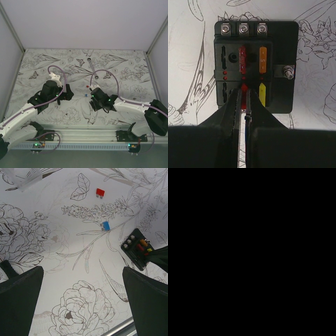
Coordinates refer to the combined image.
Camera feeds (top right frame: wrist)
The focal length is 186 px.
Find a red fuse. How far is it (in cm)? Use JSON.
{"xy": [244, 92], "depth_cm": 13.4}
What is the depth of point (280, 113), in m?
0.18
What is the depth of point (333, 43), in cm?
16.1
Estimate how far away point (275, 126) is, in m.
0.08
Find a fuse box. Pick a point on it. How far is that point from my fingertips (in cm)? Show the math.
Where the fingertips would meet: at (238, 93), depth ≈ 14.9 cm
Fuse box: at (282, 58), depth ≈ 16.0 cm
Ahead = object depth - fingertip depth = 16.0 - 14.9 = 1.1 cm
Right of the fingertips ≈ 3.7 cm
Down from the fingertips ≈ -2.9 cm
Total distance = √(ahead² + right² + down²) = √(1.1² + 3.7² + (-2.9)²) = 4.8 cm
